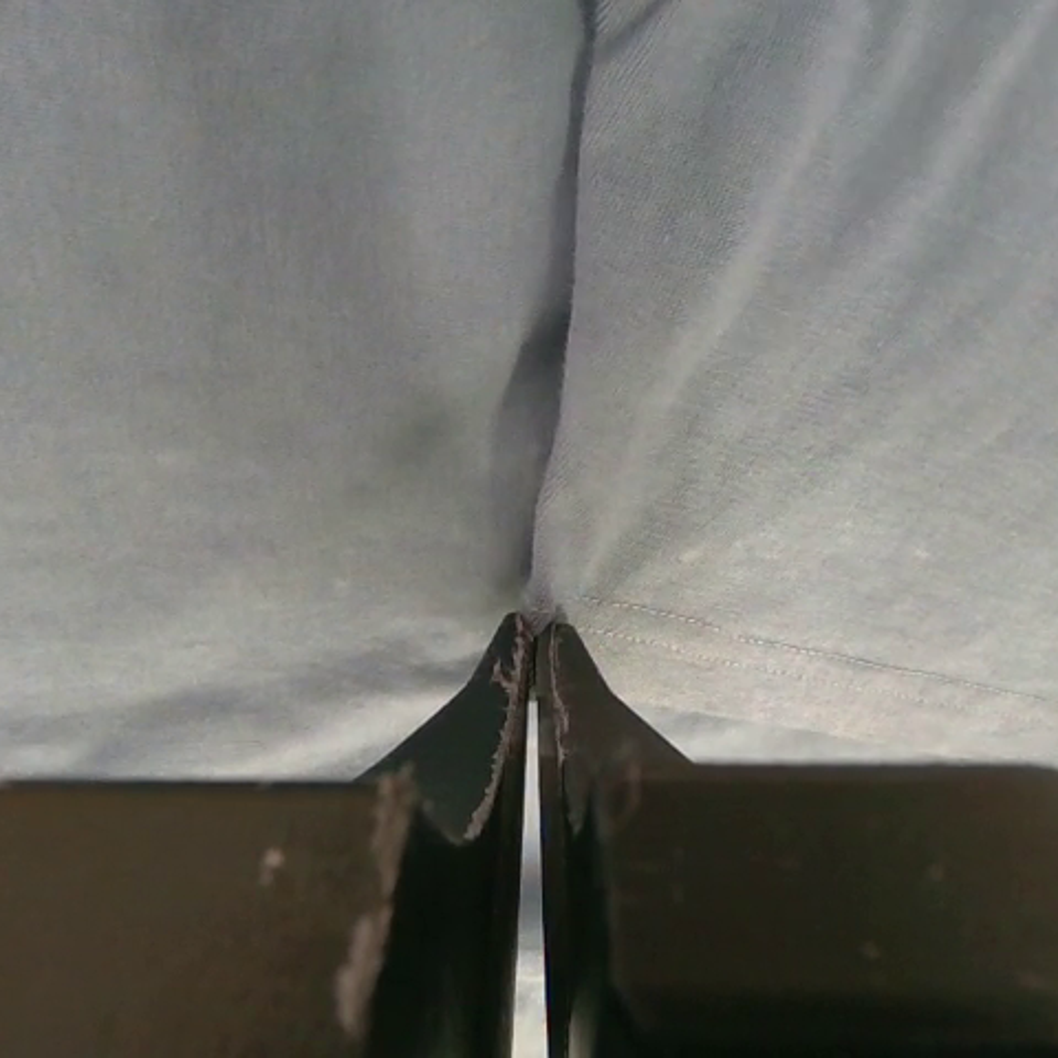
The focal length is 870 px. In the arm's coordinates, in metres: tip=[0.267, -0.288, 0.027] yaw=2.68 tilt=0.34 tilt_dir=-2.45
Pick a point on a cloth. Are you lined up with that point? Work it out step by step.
Cloth: at (803, 347)
Where the gripper would land: (532, 612)
Gap right in the image ≈ 0.043 m
Gap up in the image ≈ 0.048 m
Image right, in the arm's axes = (cos(yaw), sin(yaw)) = (cos(2.68), sin(2.68)) = (-0.895, 0.445)
Image up, in the arm's axes = (-sin(yaw), cos(yaw)) = (-0.445, -0.895)
Move = gap right · image right + gap up · image up = 0.043 · (-0.895, 0.445) + 0.048 · (-0.445, -0.895) = (-0.060, -0.024) m
New position = tip + move = (0.267, -0.288) + (-0.060, -0.024) = (0.207, -0.312) m
Distance to move = √((-0.060)² + (-0.024)²) = 0.065 m
Lined up (within 0.02 m)? 0.065 ≥ 0.02, so no
